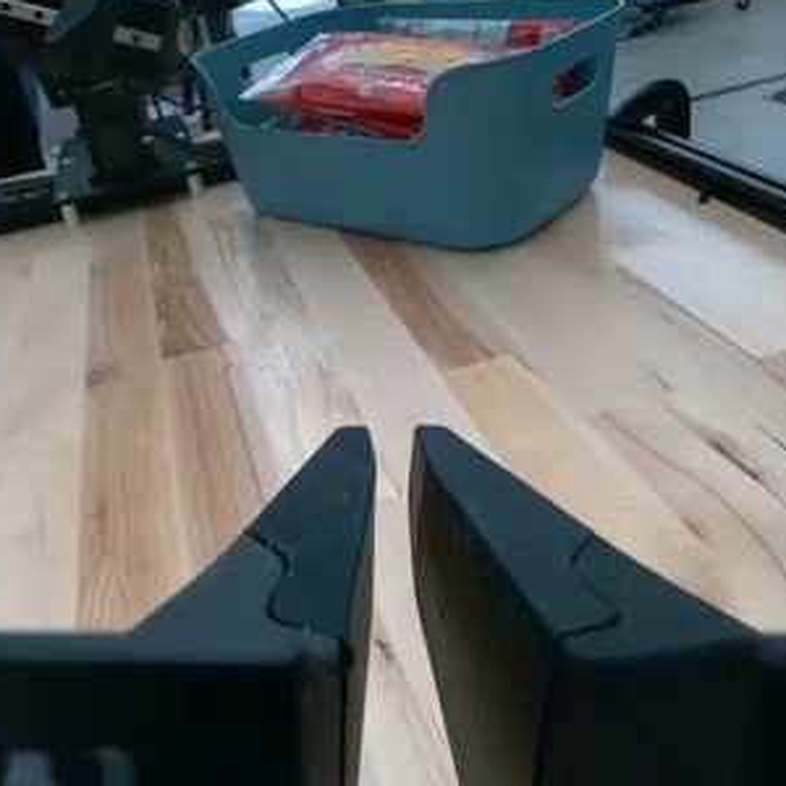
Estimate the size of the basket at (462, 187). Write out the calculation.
Actual size ≈ 25.1 cm
Edges: (223, 131), (603, 118)
Size in pixels = √((603 − 223)² + (131 − 118)²) = 380 px
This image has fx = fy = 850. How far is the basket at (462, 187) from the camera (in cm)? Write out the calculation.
Depth = focal length × actual size ÷ size in pixels = 850 × 25.1 ÷ 380 = 56.1 cm
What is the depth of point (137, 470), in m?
0.390
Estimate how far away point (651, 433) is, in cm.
35.1
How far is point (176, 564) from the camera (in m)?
0.329
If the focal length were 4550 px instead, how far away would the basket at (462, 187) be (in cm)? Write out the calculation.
Depth = focal length × actual size ÷ size in pixels = 4550 × 25.1 ÷ 380 = 300.5 cm
